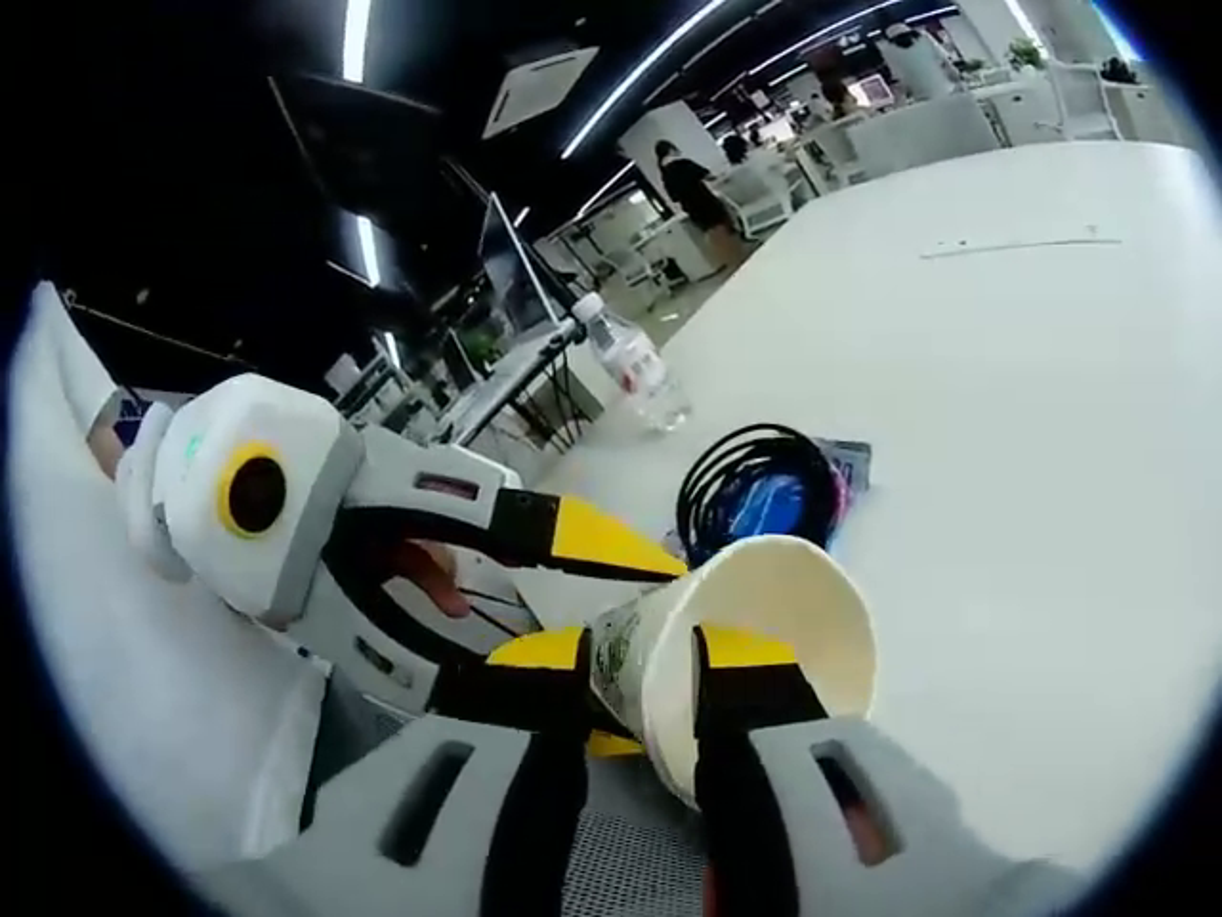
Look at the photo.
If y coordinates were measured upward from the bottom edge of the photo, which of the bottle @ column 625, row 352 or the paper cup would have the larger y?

the bottle

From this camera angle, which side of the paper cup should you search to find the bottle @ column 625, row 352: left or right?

left

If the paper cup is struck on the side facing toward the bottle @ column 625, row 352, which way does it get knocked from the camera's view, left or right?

right

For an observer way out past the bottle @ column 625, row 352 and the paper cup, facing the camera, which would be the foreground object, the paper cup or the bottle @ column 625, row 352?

the bottle

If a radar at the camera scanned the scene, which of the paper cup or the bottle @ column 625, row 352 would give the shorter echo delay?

the paper cup

